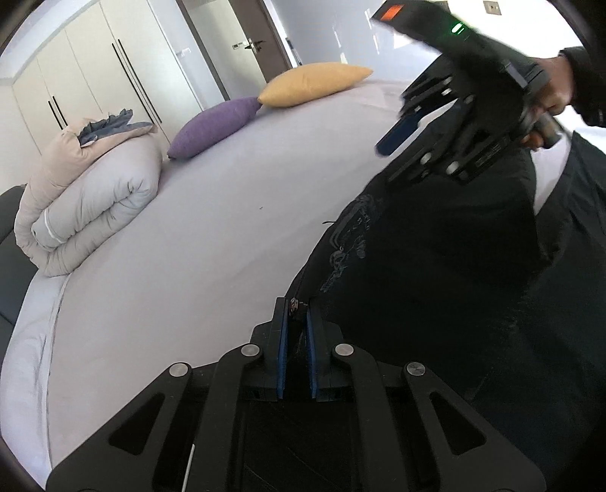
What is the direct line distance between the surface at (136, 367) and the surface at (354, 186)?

Approx. 396 mm

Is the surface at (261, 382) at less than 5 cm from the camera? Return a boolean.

False

